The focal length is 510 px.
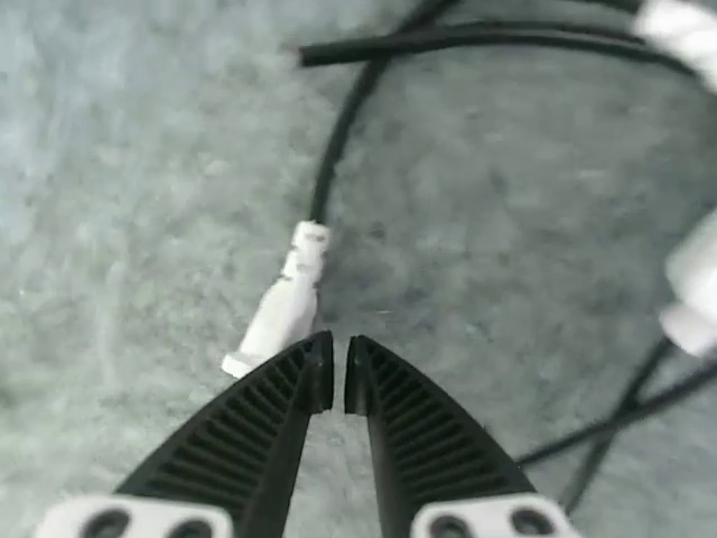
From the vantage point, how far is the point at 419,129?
0.12 meters

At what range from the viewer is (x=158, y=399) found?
14.1 centimetres

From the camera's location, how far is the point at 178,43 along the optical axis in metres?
0.12

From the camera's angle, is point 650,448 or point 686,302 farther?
point 650,448

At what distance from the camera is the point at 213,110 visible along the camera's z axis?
123 millimetres

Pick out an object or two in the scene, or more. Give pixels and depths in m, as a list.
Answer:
- plug (279, 308): 0.118 m

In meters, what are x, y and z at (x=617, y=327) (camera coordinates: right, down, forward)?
(0.064, 0.016, 0.123)

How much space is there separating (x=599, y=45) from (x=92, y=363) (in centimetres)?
14.8

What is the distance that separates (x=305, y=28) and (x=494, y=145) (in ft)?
0.17

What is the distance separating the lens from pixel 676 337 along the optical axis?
108 mm

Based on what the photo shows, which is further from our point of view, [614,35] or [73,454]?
[73,454]

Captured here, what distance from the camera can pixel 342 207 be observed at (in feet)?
0.41

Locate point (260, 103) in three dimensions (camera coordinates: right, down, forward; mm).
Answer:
(-22, -38, 122)

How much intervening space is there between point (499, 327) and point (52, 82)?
0.413ft

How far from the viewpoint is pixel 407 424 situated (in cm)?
9.7

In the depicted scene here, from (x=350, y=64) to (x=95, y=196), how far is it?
0.07 metres

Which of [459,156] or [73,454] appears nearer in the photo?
[459,156]

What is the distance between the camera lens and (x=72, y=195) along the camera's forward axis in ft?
0.43
